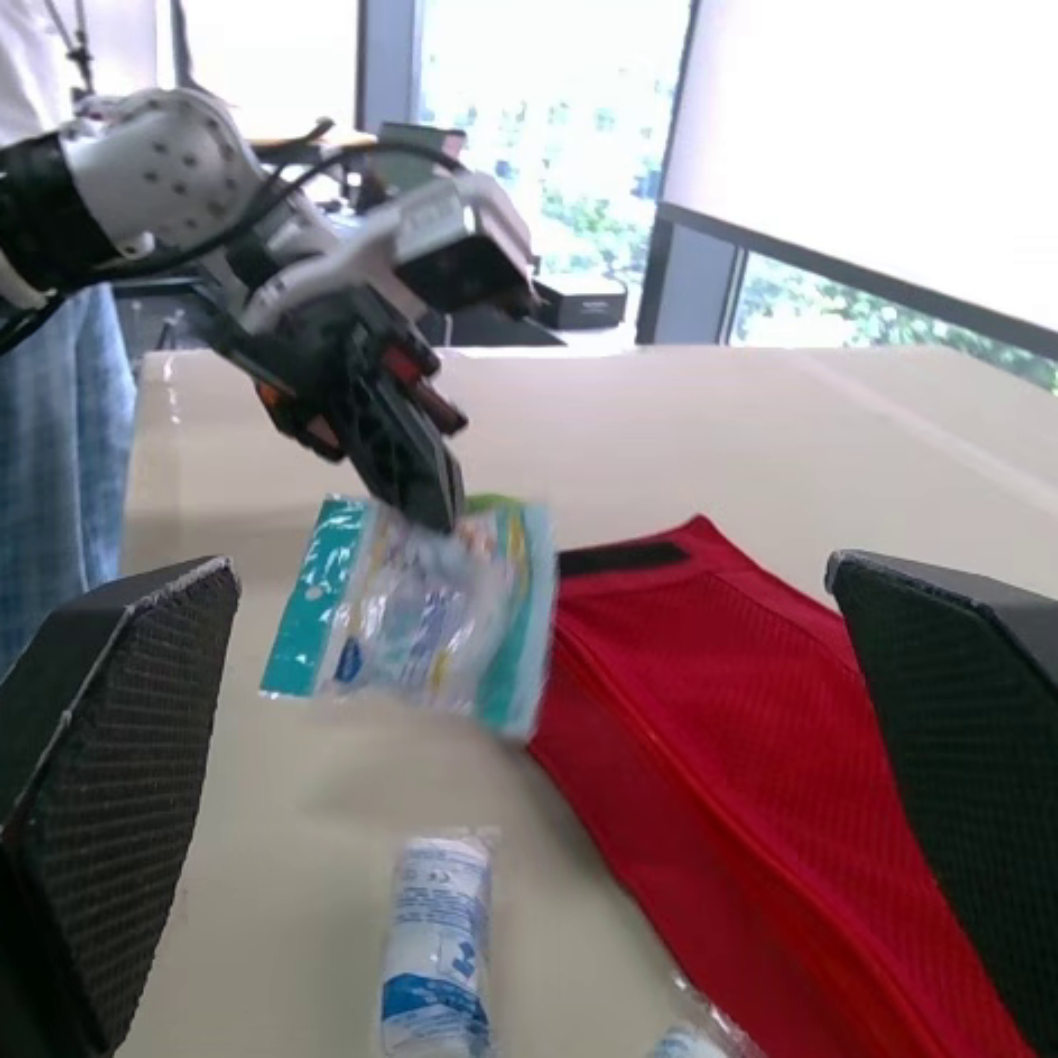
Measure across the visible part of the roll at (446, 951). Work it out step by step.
Actual size ≈ 2.7 cm
Edges: (387, 950), (488, 952)
Size in the image = √((488 − 387)² + (952 − 950)²) = 101 px
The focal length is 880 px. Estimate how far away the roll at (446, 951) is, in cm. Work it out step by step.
Distance from the camera = focal length × actual size / size in the image = 880 × 2.7 / 101 = 23.5 cm
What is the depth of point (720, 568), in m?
0.451
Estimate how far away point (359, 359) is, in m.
0.334
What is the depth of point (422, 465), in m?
0.329
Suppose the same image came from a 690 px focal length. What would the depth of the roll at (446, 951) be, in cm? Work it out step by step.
Distance from the camera = focal length × actual size / size in the image = 690 × 2.7 / 101 = 18.4 cm
